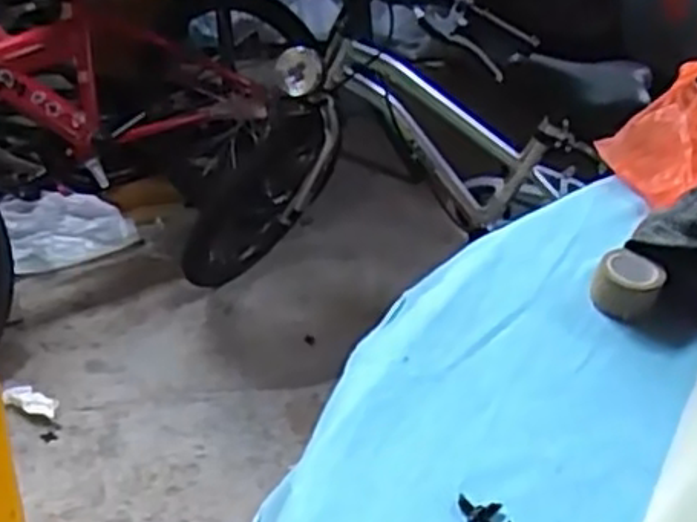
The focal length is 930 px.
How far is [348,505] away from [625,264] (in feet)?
0.749

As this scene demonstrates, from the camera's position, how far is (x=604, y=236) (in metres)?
0.604

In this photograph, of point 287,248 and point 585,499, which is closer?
point 585,499

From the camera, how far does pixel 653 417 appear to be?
1.572 feet

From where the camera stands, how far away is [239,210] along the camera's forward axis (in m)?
1.797

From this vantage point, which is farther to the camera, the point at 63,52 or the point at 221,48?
the point at 221,48

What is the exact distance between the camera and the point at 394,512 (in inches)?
16.30

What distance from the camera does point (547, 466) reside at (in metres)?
0.441

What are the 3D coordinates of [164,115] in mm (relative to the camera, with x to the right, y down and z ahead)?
(-370, -291, 1893)

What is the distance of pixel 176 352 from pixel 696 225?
53.26 inches

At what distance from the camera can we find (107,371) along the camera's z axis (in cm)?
165.6

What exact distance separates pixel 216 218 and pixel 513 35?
2.358 feet

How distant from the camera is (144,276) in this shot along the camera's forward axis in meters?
1.897

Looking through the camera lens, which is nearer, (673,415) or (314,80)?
(673,415)

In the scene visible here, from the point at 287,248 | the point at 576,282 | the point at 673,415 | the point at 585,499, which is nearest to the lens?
the point at 585,499

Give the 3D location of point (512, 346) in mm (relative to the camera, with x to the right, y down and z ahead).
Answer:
(90, 47, 508)

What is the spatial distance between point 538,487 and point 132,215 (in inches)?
69.88

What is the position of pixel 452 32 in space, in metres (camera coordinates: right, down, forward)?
(0.147, -0.320, 1.323)

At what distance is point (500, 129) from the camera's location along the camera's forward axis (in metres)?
1.632

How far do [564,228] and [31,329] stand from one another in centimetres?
137.8

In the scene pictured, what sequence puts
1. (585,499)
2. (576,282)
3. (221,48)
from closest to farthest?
(585,499) < (576,282) < (221,48)

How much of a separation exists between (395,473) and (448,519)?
3.4 centimetres

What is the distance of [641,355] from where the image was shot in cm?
51.8
